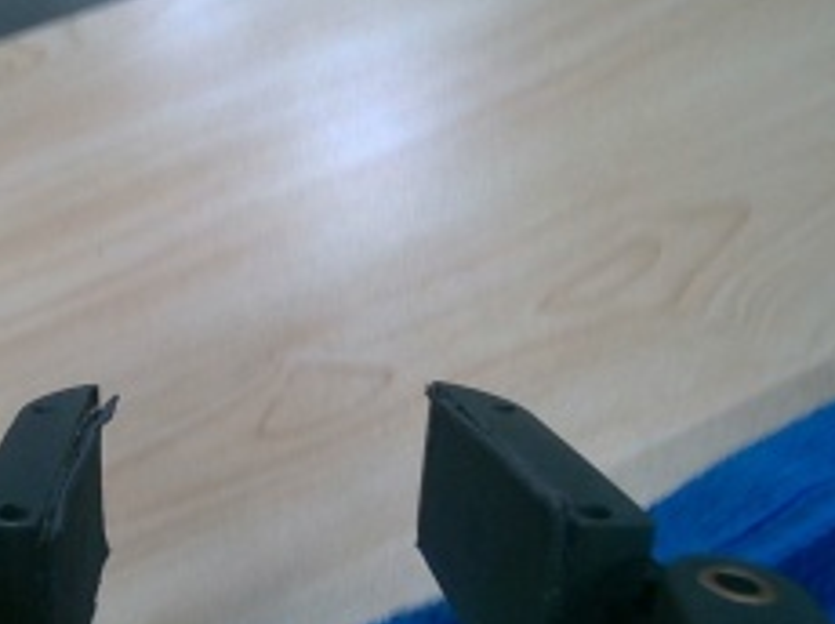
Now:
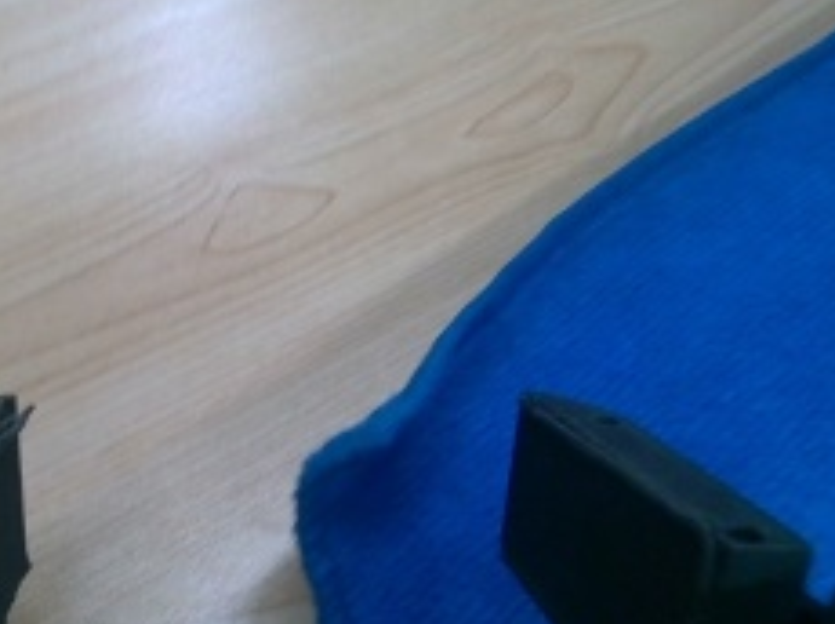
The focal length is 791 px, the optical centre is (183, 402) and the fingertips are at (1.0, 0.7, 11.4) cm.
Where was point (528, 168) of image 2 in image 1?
[603, 342]
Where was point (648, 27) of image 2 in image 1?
[754, 184]
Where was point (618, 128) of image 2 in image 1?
[711, 297]
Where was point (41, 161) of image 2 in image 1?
[120, 343]
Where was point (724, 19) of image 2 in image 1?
out of view
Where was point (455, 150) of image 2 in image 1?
[524, 325]
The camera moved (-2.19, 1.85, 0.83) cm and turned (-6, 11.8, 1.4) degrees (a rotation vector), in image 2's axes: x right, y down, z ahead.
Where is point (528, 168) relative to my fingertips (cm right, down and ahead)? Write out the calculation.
In image 1: (603, 342)
Lens distortion: small
Without the rotation = (603, 342) rotated by (6, -11.8, -1.4) degrees = (414, 258)
Disparity in x = 414 - 528 = -114 px
Pixels from centre = 414 - 183 = 231 px
Depth = (focal length * move right - pixels from centre * move ahead) / disparity = (791 * (-2.19) - 231 * 0.83) / (-114) = (-1732.29 - 191.73) / (-114) = -1924.02 / (-114) = 16.9 cm
Right of the camera = (x - centre x) * depth / focal length = (528 - 183) * 16.9 / 791 = 7.4 cm
Down from the camera = (y - centre y) * depth / focal length = (168 - 402) * 16.9 / 791 = -5.0 cm
From the fingertips = (right, down, depth) - fingertips = (7.4, -5.0, 16.9) - (1.0, 0.7, 11.4) = (6.4, -5.7, 5.5) cm
Is that point where the fingertips would close? no
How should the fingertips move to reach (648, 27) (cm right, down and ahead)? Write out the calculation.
In image 1: (754, 184)
Lens distortion: small
Without the rotation = (754, 184) rotated by (6, -11.8, -1.4) degrees = (544, 111)
Disparity in x = 544 - 648 = -104 px
Pixels from centre = 544 - 183 = 361 px
Depth = (focal length * move right - pixels from centre * move ahead) / disparity = (791 * (-2.19) - 361 * 0.83) / (-104) = (-1732.29 - 299.63) / (-104) = -2031.92 / (-104) = 19.5 cm
Right of the camera: about 11.6 cm
Down from the camera: about -9.4 cm
From the fingertips = (right, down, depth) - fingertips = (11.6, -9.4, 19.5) - (1.0, 0.7, 11.4) = (10.6, -10.1, 8.1) cm
Is that point where the fingertips would close? no
